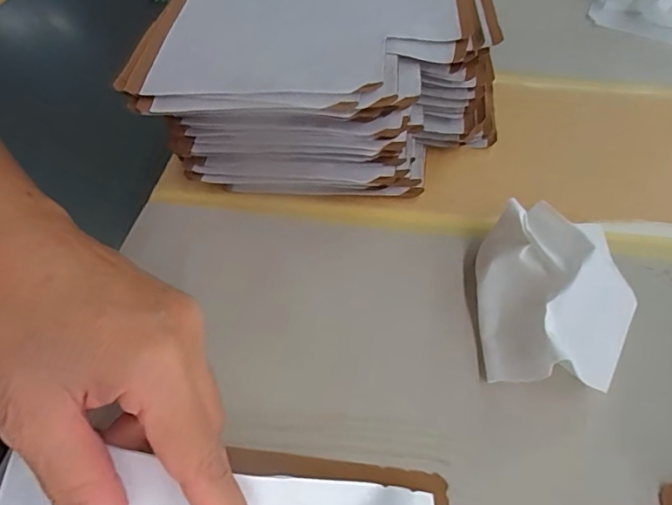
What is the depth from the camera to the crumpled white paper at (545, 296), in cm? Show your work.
Edge pixels: (545, 202), (545, 379)
Actual size parallel to the image plane ~ 9.7 cm
Size in the image = 379 - 202 = 177 px
Focal length ~ 490 px
Distance from the camera = focal length * actual size / size in the image = 490 * 9.7 / 177 = 26.9 cm
